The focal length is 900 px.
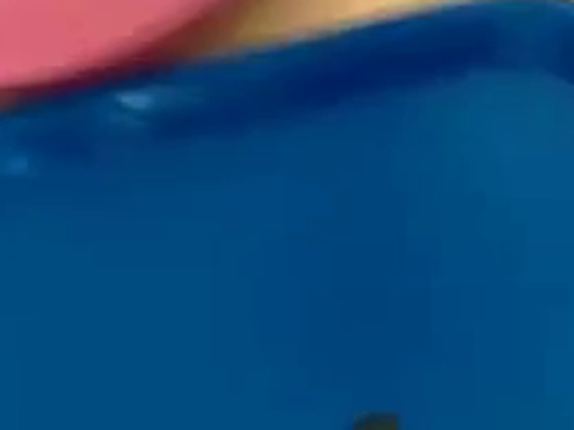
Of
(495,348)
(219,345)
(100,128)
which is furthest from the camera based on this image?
(100,128)

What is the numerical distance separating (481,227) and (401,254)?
3.0cm

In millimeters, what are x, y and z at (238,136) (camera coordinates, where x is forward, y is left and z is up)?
(362, 17, 30)

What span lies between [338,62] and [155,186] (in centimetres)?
8.6

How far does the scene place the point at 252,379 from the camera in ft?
1.02

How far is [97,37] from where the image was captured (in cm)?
40.8

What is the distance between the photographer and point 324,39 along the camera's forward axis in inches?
13.60

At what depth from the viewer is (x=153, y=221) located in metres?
0.35

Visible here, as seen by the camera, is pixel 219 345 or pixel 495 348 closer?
pixel 495 348

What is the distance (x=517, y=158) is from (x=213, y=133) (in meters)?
0.12

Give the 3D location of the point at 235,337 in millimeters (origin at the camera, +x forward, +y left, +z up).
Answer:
(321, 17, -44)

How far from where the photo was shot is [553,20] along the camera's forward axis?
324mm

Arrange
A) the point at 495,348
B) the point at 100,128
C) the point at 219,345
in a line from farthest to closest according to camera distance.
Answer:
the point at 100,128 → the point at 219,345 → the point at 495,348

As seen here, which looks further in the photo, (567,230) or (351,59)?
(351,59)

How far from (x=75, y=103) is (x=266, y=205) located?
0.08 m

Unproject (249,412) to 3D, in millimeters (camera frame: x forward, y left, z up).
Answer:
(305, 12, -67)

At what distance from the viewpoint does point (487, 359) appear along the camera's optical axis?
289 millimetres

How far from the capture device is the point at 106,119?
366 mm

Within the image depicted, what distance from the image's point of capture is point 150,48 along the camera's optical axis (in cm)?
37.1

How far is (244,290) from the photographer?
0.33m

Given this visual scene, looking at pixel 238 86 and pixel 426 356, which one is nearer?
pixel 426 356

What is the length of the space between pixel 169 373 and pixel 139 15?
6.55 inches

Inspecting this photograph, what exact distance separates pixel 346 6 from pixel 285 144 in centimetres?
7.1
